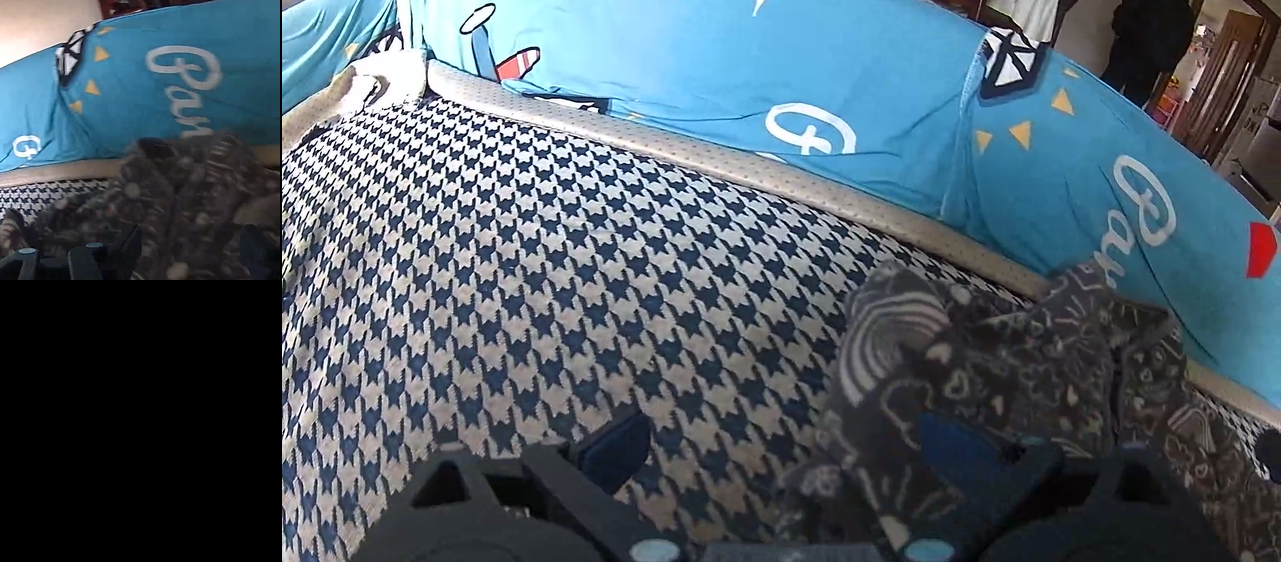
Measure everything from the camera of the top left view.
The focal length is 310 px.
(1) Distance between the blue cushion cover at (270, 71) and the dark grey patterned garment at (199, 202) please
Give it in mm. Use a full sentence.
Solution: The blue cushion cover at (270, 71) and the dark grey patterned garment at (199, 202) sit about 151 mm from each other.
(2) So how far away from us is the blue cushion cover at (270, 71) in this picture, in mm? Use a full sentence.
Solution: The depth of the blue cushion cover at (270, 71) is 286 mm.
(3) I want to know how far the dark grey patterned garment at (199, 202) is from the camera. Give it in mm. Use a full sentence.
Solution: The distance from the camera to the dark grey patterned garment at (199, 202) is 265 mm.
